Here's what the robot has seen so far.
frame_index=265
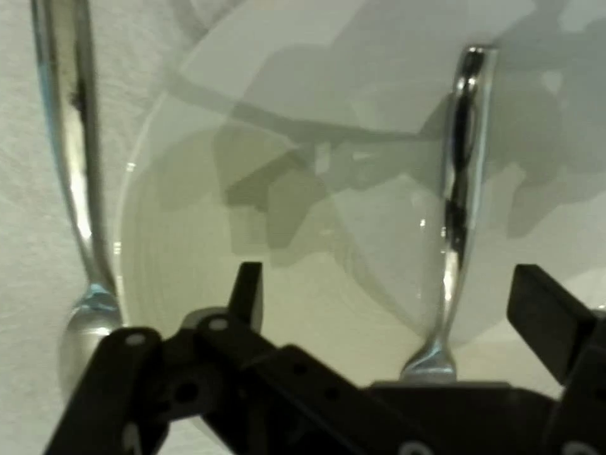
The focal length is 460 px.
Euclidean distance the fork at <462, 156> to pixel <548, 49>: 4.4 cm.
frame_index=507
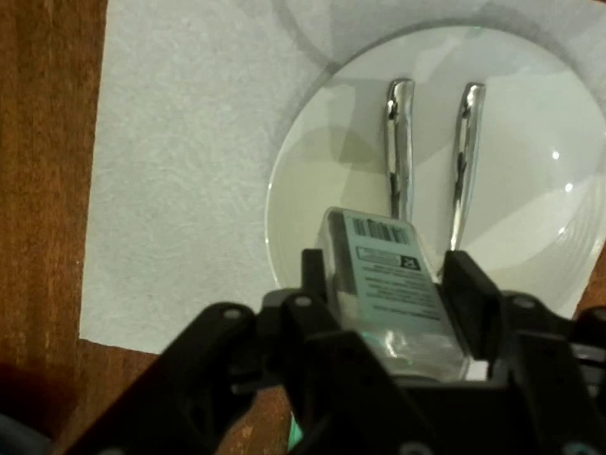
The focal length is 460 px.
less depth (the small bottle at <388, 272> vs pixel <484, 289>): Pixel <484, 289>.
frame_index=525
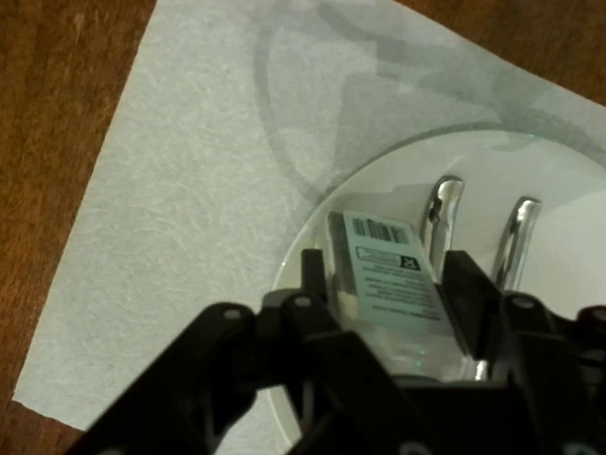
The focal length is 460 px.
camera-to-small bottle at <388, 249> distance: 17.7 cm.
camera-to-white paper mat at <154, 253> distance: 24.9 cm.
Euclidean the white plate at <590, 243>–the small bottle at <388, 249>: 14.2 cm.
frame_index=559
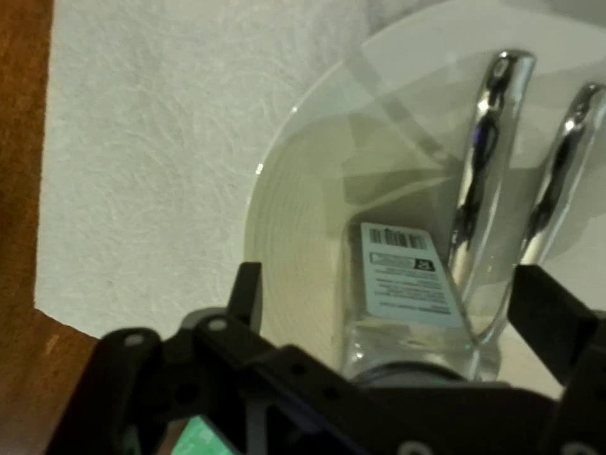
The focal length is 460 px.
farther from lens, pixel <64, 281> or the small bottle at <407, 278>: Pixel <64, 281>.
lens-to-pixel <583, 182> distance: 19.2 cm.
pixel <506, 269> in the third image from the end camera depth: 31.3 cm.
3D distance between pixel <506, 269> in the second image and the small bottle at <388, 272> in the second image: 18.5 cm.
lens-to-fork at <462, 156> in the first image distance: 17.3 cm.
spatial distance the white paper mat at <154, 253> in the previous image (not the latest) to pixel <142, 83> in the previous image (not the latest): 8.8 cm.
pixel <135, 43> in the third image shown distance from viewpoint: 23.1 cm.
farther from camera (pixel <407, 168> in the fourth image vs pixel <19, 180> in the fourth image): Pixel <19, 180> in the fourth image.
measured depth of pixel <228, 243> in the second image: 30.5 cm.
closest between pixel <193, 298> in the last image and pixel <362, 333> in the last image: Pixel <362, 333> in the last image.
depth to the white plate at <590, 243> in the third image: 25.1 cm.
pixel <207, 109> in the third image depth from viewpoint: 23.8 cm.
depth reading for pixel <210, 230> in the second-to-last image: 24.8 cm.
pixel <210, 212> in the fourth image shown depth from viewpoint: 22.8 cm.
